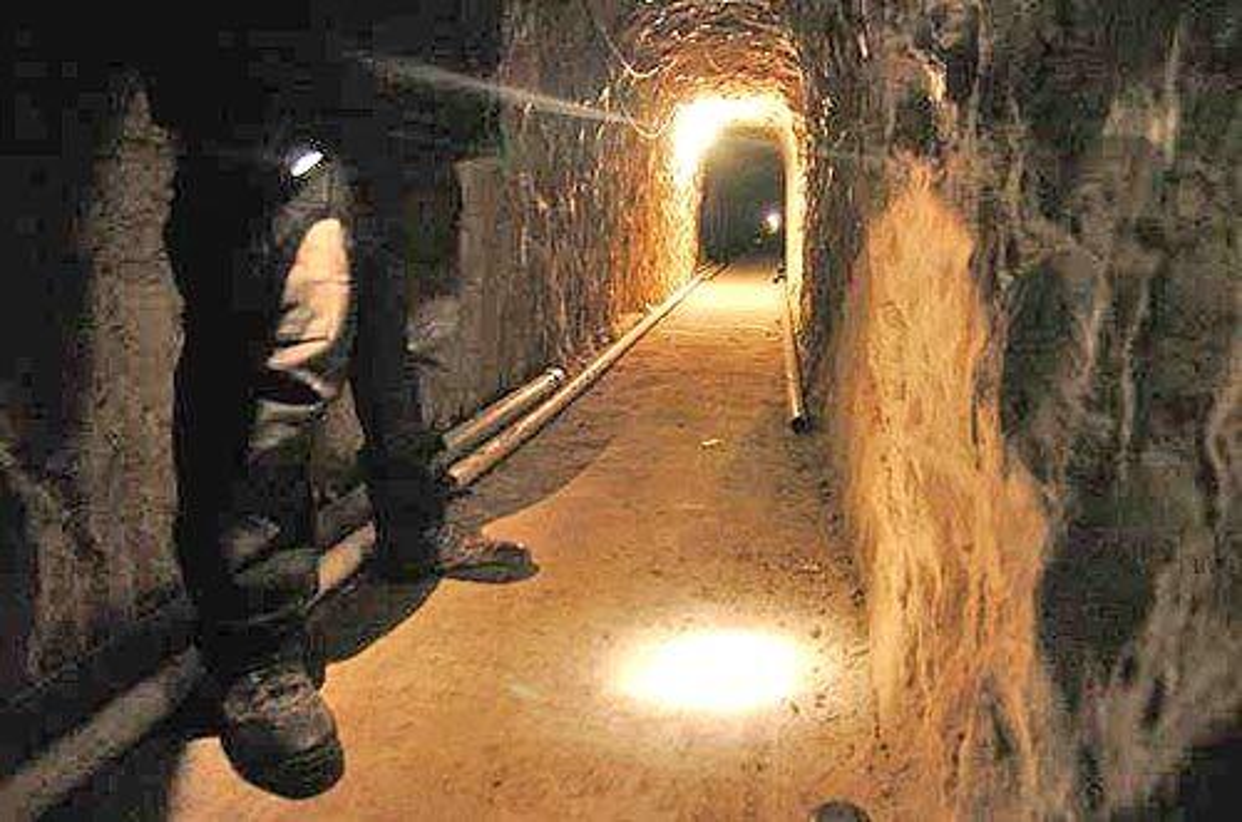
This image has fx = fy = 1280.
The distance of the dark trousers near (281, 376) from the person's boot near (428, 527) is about 1.9 feet.
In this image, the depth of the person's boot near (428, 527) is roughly 7.0 feet.
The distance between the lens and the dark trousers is 5.3 feet.
